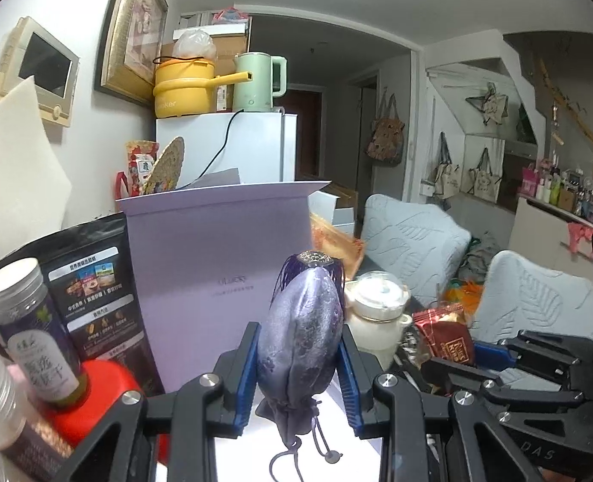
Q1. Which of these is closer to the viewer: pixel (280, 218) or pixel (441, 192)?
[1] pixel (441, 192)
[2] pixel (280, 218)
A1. [2]

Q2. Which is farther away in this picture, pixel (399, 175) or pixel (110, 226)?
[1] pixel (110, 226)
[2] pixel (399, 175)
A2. [2]

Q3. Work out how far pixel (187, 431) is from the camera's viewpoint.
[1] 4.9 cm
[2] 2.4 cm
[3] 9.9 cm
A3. [1]

